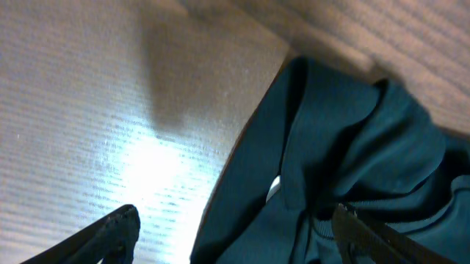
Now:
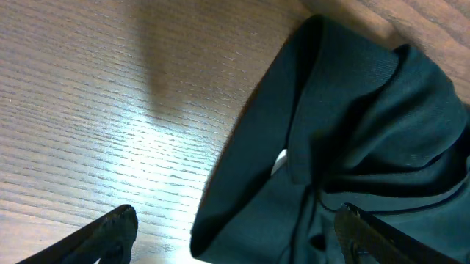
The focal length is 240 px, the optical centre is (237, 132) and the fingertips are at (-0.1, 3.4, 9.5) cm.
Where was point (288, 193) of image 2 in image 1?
[283, 219]
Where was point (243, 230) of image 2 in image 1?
[241, 256]
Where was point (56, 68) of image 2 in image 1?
[62, 106]
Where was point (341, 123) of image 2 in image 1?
[329, 151]
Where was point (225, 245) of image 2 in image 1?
out of view
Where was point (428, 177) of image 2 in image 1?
[415, 201]
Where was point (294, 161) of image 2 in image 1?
[287, 187]
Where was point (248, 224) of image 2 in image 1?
[246, 250]
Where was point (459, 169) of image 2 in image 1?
[443, 193]
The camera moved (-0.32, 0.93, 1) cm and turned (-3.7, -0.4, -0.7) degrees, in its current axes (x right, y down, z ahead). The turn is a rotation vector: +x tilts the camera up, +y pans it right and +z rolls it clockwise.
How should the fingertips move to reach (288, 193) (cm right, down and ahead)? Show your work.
In image 1: (283, 219)
Lens distortion: small
With the camera's turn undone = (283, 219) rotated by (3.7, 0.4, 0.7) degrees = (283, 202)
Shift in y = 202 - 193 = 9 px, too small to triangulate
Depth ~ 17.8 cm
Right of the camera = (x - centre x) * depth / focal length = (288 - 237) * 17.8 / 240 = 3.8 cm
Down from the camera = (y - centre y) * depth / focal length = (193 - 132) * 17.8 / 240 = 4.5 cm
From the fingertips = (right, down, depth) - fingertips = (3.8, 4.5, 17.8) - (-0.1, 3.4, 9.5) = (3.9, 1.1, 8.3) cm
Between the fingers? no
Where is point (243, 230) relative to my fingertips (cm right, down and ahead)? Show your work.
In image 1: (241, 256)
Lens distortion: small
With the camera's turn undone = (241, 256) rotated by (3.7, 0.4, 0.7) degrees = (241, 237)
Shift in y = 237 - 230 = 7 px, too small to triangulate
Depth ~ 18.3 cm
Right of the camera = (x - centre x) * depth / focal length = (243 - 237) * 18.3 / 240 = 0.5 cm
Down from the camera = (y - centre y) * depth / focal length = (230 - 132) * 18.3 / 240 = 7.5 cm
From the fingertips = (right, down, depth) - fingertips = (0.5, 7.5, 18.3) - (-0.1, 3.4, 9.5) = (0.6, 4.1, 8.8) cm
Between the fingers? no
